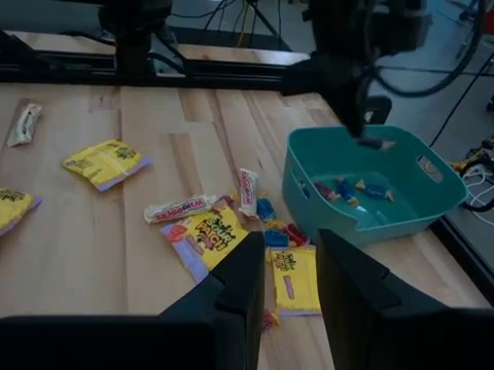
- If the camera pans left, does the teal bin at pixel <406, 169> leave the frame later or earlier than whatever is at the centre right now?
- Earlier.
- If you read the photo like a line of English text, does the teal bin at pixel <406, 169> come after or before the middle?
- After.
